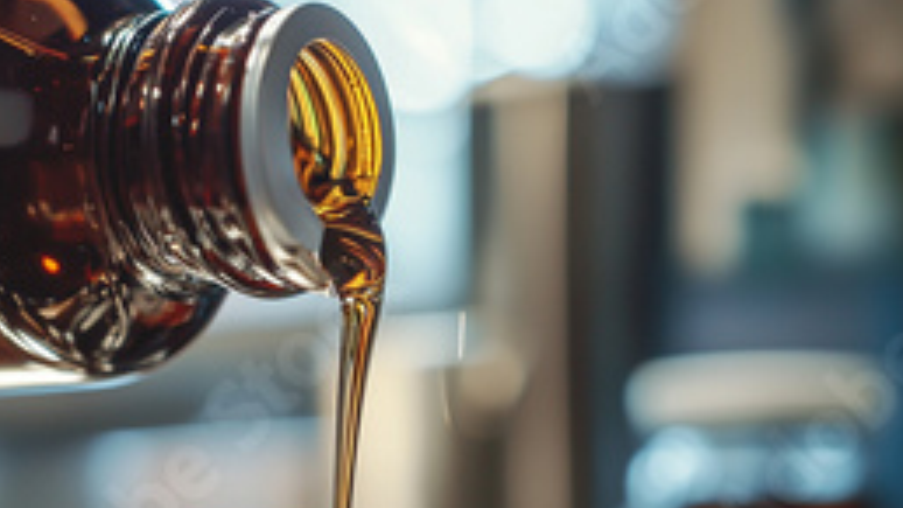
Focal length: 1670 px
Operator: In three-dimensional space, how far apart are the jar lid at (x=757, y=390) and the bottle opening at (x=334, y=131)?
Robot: Somewhere around 14.5 centimetres.
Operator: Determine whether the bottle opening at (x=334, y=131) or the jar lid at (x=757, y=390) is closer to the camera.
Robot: Closer: the bottle opening
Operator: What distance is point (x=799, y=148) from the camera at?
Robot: About 33.4 centimetres.
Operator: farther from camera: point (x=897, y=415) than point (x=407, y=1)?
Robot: no
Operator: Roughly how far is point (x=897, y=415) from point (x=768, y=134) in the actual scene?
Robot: The distance is about 6.8 centimetres.
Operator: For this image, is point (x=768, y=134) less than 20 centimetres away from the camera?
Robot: no
